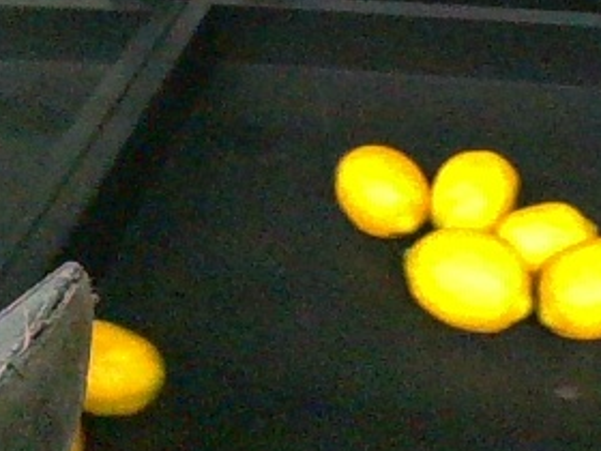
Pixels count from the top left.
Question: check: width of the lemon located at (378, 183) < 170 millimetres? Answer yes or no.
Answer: yes

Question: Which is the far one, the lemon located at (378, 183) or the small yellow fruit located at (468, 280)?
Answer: Of the lemon located at (378, 183) and the small yellow fruit located at (468, 280), the one with the larger depth is the lemon.

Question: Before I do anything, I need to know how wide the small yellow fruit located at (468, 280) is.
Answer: The real width of the small yellow fruit located at (468, 280) is roughly 86 millimetres.

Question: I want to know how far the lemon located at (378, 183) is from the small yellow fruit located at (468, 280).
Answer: The straight-line distance between the lemon located at (378, 183) and the small yellow fruit located at (468, 280) is 123 millimetres.

